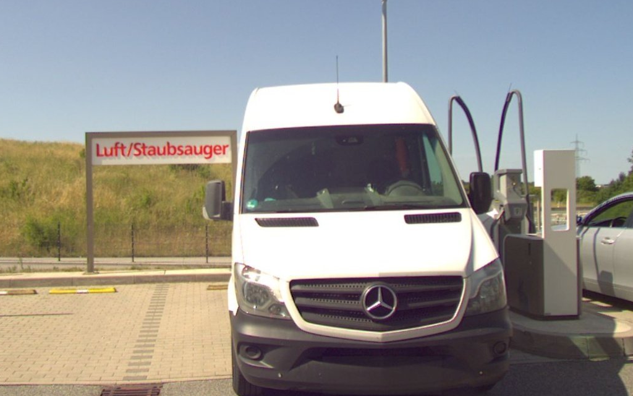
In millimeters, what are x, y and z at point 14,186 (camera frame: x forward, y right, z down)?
(32877, -17091, -625)

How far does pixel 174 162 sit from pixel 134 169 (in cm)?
69

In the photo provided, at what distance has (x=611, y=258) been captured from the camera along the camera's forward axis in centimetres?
796

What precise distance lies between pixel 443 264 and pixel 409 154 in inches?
91.3

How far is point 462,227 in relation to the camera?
14.6 ft

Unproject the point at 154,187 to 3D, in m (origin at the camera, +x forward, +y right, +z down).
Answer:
(41.28, -11.16, -0.68)

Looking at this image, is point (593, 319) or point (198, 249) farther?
point (198, 249)

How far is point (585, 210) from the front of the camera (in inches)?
249

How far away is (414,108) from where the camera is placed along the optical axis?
18.4 ft

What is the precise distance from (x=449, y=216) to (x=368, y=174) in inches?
71.4

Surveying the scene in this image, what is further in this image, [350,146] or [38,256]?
[38,256]

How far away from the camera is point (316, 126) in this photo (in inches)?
209

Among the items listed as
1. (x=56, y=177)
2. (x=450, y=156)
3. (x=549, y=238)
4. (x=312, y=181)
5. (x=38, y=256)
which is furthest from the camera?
(x=56, y=177)

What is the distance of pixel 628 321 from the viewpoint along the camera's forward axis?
24.7 feet

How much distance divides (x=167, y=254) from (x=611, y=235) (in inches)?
888

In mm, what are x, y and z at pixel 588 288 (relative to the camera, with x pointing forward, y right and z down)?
(6450, 2588, 850)

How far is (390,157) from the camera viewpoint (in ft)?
20.5

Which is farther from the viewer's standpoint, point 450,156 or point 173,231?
point 173,231

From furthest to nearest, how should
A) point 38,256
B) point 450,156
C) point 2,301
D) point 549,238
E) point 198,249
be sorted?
point 198,249 → point 38,256 → point 2,301 → point 549,238 → point 450,156

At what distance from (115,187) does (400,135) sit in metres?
35.3

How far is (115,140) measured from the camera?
33.0 feet

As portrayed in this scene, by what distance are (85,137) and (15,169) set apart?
1304 inches

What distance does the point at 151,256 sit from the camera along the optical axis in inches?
1067
